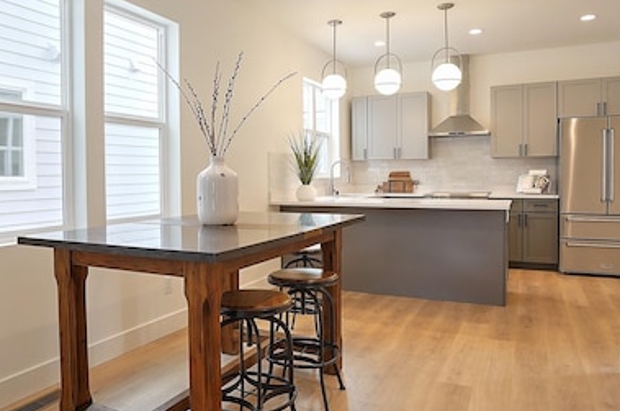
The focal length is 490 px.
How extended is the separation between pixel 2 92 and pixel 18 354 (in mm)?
1389

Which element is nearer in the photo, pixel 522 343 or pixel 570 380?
pixel 570 380

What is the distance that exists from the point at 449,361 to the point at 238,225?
5.35ft

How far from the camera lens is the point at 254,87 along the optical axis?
464cm

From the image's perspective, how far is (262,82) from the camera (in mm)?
4787

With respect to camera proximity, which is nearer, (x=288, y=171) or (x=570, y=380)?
(x=570, y=380)

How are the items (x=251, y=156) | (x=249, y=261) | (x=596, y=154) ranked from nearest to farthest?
(x=249, y=261)
(x=251, y=156)
(x=596, y=154)

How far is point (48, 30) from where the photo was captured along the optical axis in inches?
109

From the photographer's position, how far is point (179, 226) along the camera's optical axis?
8.01ft

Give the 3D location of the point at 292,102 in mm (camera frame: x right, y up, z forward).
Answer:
(-212, 1143, 5400)

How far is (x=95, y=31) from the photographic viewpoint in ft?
9.61

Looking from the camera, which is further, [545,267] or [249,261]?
[545,267]

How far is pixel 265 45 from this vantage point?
4.83 metres

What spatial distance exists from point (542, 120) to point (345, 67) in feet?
8.69

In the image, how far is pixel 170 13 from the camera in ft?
11.6

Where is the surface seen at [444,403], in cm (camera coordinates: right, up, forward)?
(66, -99, 256)

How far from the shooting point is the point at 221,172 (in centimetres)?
237

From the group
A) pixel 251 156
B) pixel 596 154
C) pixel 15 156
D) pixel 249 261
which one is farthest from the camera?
pixel 596 154

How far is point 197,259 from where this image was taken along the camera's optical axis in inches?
63.1

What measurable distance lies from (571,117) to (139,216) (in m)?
5.03

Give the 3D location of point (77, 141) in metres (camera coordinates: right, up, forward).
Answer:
(-1.43, 0.39, 2.91)

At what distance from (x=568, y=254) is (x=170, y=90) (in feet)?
15.4

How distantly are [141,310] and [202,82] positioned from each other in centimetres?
183
